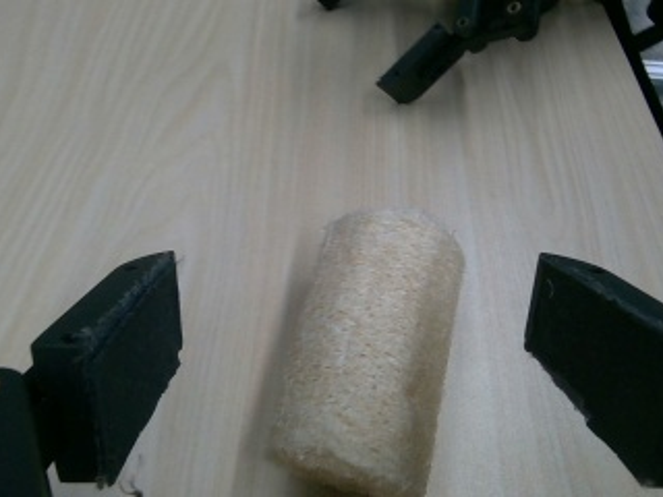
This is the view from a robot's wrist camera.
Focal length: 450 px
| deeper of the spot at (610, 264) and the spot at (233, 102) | the spot at (233, 102) |
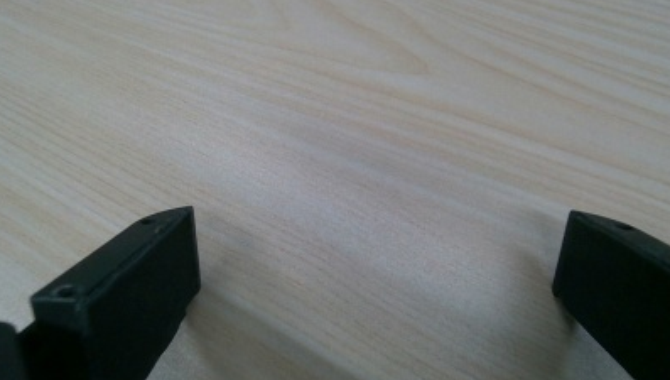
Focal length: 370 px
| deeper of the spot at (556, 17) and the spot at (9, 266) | the spot at (556, 17) |
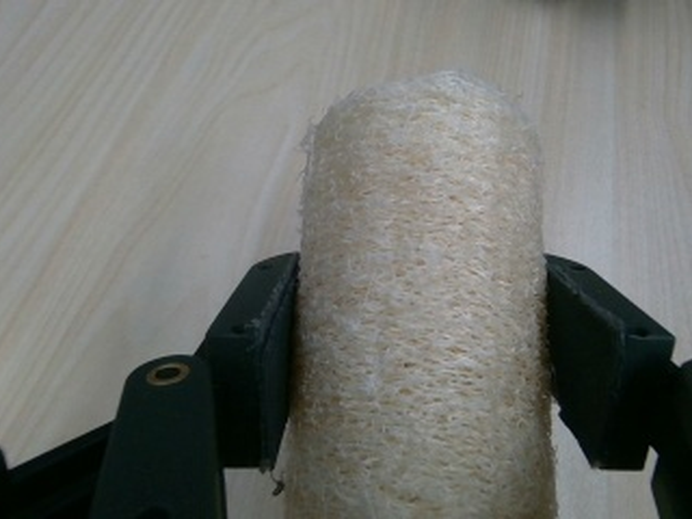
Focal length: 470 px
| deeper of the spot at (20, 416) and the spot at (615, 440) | the spot at (20, 416) |
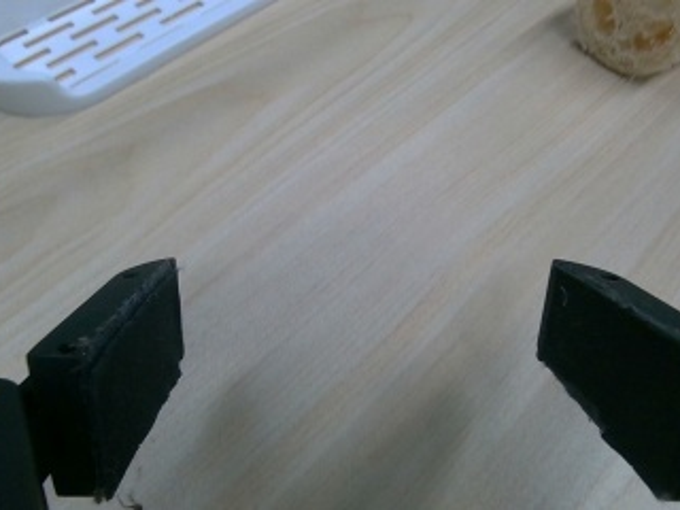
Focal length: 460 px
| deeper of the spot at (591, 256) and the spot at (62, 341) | the spot at (591, 256) |
